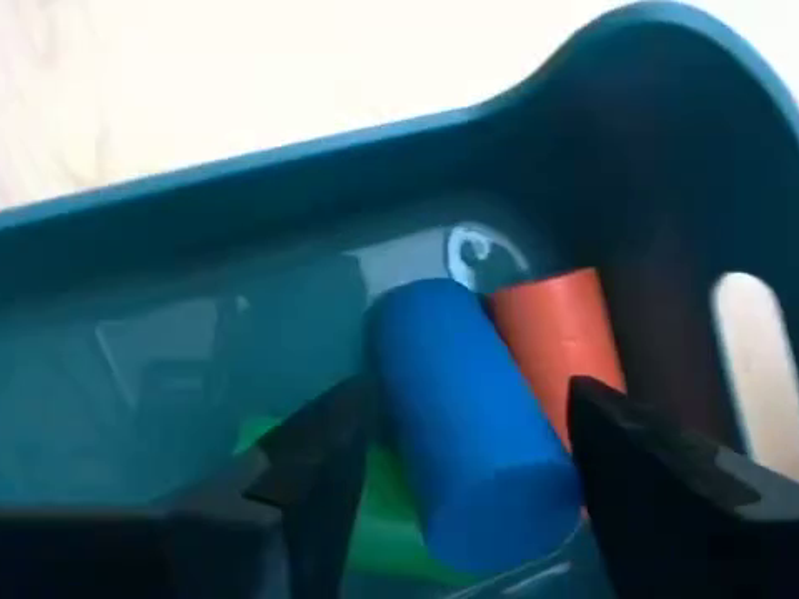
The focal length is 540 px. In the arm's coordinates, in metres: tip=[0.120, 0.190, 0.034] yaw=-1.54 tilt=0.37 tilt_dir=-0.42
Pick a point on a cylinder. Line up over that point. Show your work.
Cylinder: at (490, 471)
Spot straight below the gripper: (471, 395)
Offset right in the image ≈ -0.002 m
Offset up in the image ≈ -0.009 m
Image right, in the arm's axes = (cos(yaw), sin(yaw)) = (cos(-1.54), sin(-1.54)) = (0.031, -1.000)
Image up, in the arm's axes = (-sin(yaw), cos(yaw)) = (1.000, 0.031)
Move = offset right · image right + offset up · image up = -0.002 · (0.031, -1.000) + (-0.009) · (1.000, 0.031) = (-0.009, 0.002) m
Goal = tip + move = (0.120, 0.190) + (-0.009, 0.002) = (0.111, 0.192) m
Length of the move = √((-0.009)² + 0.002²) = 0.009 m
Lined up before moving (within 0.02 m)? 0.009 < 0.02, so yes
